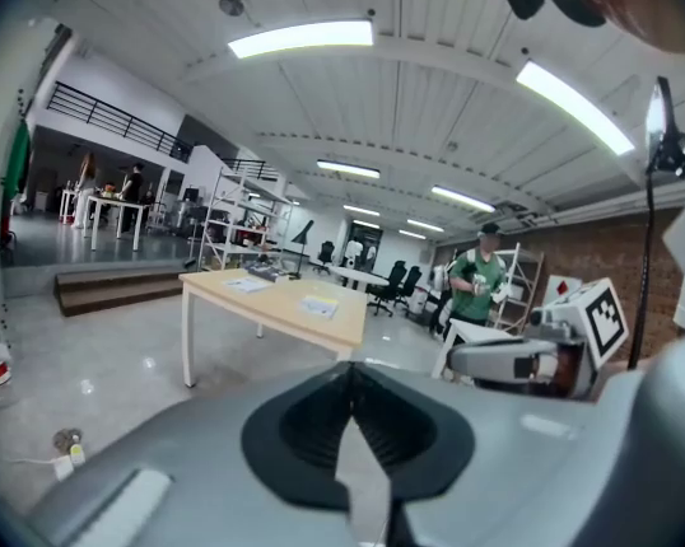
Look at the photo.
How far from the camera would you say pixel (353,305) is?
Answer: I'd estimate 1.22 m.
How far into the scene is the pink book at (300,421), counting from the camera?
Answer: I can't find the pink book in this picture.
